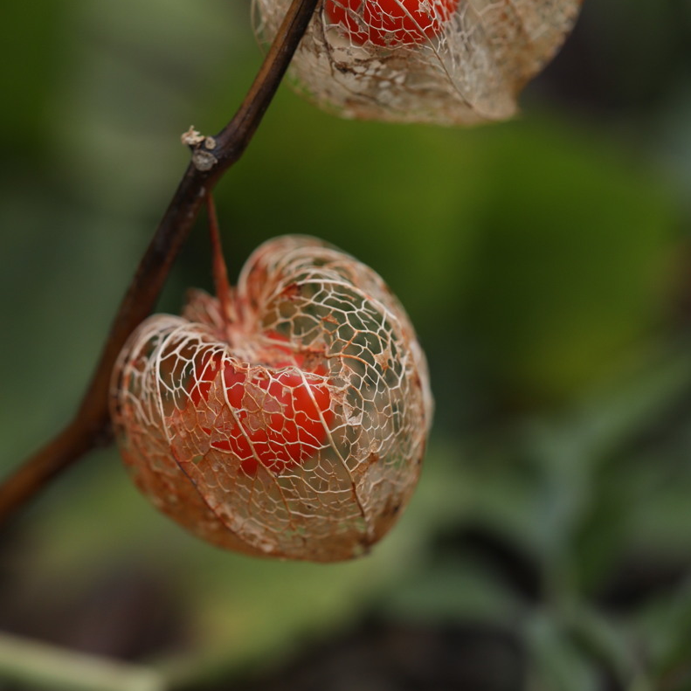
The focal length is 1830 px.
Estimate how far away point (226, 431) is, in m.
0.204
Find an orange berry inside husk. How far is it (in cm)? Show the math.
Pixel: (266, 412)
Edges: (195, 380), (325, 440)
Size in pixels = √((325 - 195)² + (440 - 380)²) = 143 px
Actual size ≈ 1.6 cm
Depth = focal length · actual size / size in pixels = 1830 · 1.6 / 143 = 20.5 cm
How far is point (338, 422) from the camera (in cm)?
20.5
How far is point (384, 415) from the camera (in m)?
0.208
